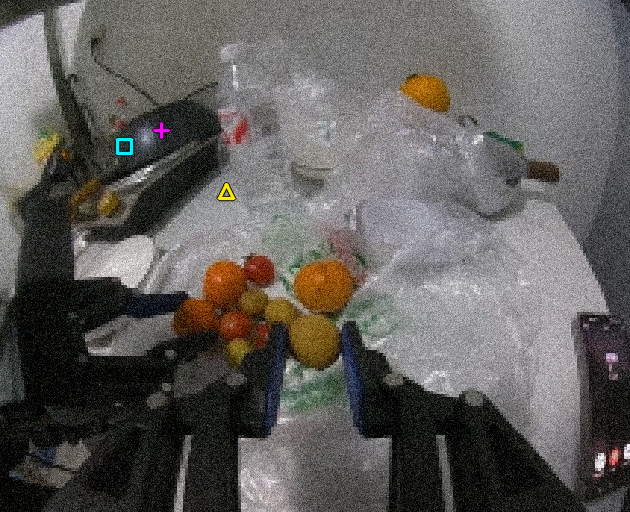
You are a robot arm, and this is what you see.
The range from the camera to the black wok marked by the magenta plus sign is 43.9 centimetres.
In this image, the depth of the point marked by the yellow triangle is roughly 45.2 centimetres.
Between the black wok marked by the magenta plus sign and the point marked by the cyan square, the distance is 9.3 centimetres.
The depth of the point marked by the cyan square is 42.4 centimetres.
